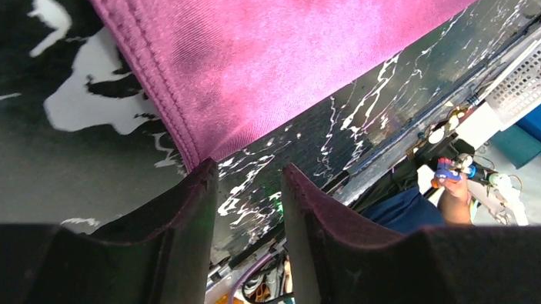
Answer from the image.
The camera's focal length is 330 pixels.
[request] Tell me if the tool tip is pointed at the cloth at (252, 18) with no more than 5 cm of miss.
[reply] no
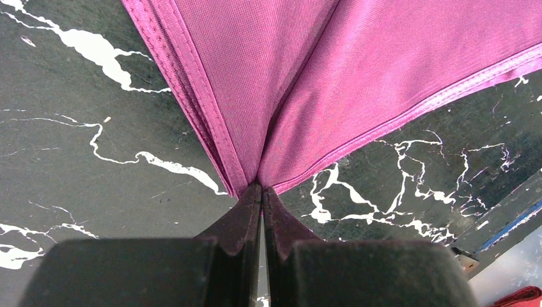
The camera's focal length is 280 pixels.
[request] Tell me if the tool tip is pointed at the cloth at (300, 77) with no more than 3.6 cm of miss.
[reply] no
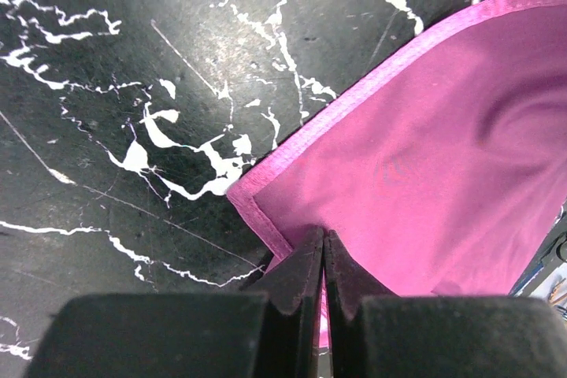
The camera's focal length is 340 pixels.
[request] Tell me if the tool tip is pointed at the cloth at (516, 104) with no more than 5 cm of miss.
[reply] no
